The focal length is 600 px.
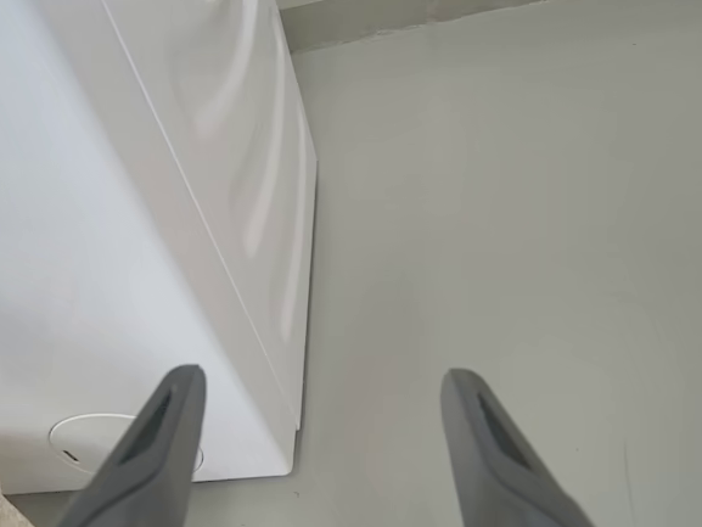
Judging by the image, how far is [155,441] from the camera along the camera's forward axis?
82mm

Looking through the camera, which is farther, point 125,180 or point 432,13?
point 432,13

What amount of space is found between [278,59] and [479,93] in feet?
0.975

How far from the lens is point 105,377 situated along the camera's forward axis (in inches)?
13.21

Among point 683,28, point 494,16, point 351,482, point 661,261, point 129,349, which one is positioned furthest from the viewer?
point 494,16

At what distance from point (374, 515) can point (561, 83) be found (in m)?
0.539

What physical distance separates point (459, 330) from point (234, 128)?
0.250 m

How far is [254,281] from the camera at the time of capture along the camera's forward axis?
1.282 ft

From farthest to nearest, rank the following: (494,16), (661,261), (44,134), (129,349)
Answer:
(494,16) > (661,261) > (129,349) > (44,134)

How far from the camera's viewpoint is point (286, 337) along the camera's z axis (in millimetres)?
456

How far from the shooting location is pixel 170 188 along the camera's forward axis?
0.915ft

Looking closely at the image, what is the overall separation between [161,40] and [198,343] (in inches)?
6.05

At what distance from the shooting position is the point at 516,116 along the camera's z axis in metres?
0.692

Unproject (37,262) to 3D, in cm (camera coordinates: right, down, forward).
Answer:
(-14.6, -0.1, 26.8)

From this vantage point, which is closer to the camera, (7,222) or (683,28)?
(7,222)

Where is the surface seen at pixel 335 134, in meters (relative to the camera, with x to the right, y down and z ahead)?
(-0.020, -0.159, 0.744)

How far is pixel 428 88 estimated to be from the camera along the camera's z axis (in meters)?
0.768

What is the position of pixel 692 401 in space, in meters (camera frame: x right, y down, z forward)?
(0.235, 0.095, 0.424)

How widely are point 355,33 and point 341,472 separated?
25.92 inches

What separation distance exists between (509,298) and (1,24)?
1.399 feet

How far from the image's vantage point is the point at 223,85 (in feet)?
1.229

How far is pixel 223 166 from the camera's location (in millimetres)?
357
